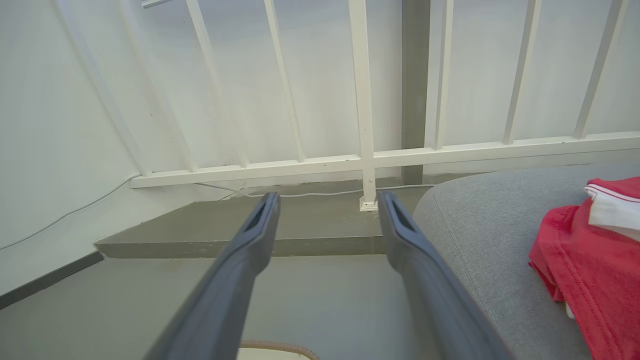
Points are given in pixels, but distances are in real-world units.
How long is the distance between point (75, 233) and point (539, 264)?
1.21 m

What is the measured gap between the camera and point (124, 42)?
0.73m

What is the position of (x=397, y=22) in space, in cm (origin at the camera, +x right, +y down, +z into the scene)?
(24.4, -48.6, 75.0)

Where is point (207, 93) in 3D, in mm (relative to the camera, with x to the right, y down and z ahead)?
(-419, -318, 907)

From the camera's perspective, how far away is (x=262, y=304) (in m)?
0.64

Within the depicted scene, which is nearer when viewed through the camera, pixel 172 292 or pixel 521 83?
pixel 521 83

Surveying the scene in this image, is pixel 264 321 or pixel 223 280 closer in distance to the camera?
pixel 223 280

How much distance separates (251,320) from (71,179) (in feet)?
2.41

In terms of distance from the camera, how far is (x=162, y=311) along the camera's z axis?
664 mm

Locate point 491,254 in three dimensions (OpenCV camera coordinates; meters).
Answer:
(0.200, 0.088, 0.280)

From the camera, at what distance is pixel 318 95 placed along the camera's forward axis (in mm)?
889

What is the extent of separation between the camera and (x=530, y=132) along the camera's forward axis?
0.83 metres

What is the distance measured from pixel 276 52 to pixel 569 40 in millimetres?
847

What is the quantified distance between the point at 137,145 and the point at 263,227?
0.96m

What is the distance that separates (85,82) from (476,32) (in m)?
1.18

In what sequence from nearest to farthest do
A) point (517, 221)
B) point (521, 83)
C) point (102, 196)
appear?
point (517, 221) < point (521, 83) < point (102, 196)

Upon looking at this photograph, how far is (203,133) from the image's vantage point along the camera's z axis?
0.98m

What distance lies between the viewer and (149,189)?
0.92 meters

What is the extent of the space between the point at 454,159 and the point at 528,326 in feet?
1.79

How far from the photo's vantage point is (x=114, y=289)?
2.482 feet

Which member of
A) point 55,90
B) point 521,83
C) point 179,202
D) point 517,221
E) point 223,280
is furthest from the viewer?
point 179,202

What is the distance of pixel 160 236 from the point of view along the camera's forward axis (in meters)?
0.84

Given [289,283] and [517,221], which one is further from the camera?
[289,283]
